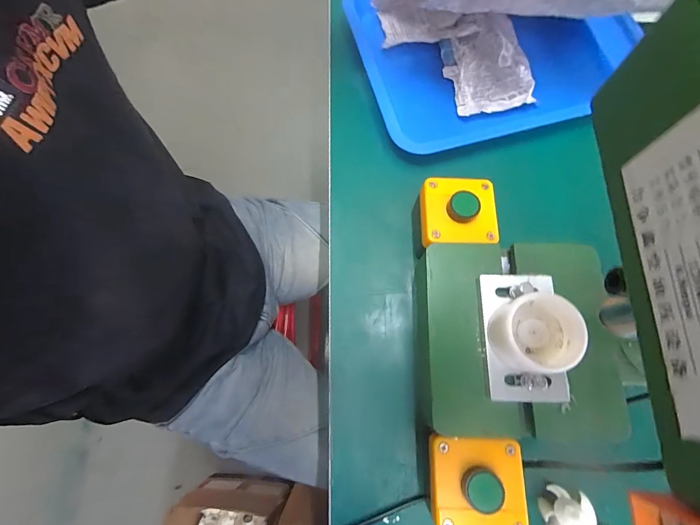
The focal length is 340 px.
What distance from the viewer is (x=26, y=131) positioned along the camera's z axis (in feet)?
0.624

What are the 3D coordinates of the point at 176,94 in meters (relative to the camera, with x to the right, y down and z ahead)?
(-0.479, -0.462, 0.946)

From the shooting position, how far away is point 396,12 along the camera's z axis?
44.4 cm

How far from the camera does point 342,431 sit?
340mm

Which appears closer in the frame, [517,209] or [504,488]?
[504,488]

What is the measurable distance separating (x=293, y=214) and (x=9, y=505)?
90.6cm

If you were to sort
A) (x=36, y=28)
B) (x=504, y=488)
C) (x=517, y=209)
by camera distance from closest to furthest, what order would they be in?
1. (x=36, y=28)
2. (x=504, y=488)
3. (x=517, y=209)

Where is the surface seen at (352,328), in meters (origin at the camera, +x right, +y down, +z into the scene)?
(0.002, 0.067, 0.351)

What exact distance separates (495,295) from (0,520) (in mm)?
1089

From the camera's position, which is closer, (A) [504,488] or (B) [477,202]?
(A) [504,488]

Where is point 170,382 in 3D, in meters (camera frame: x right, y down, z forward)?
(-0.212, 0.142, 0.407)

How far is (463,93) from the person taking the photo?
0.421 metres

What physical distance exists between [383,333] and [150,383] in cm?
27.7

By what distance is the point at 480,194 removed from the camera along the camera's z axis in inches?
12.89

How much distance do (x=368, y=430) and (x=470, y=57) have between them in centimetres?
46.4

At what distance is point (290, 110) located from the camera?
0.980 meters

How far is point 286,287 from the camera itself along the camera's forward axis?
1.877 feet

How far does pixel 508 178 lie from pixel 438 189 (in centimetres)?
14.5

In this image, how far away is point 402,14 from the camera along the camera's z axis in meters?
0.444

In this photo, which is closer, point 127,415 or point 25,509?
point 127,415

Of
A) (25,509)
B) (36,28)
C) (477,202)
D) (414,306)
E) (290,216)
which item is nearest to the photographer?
(36,28)

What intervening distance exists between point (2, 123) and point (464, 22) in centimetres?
47.7

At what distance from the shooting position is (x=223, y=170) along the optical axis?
0.988 meters
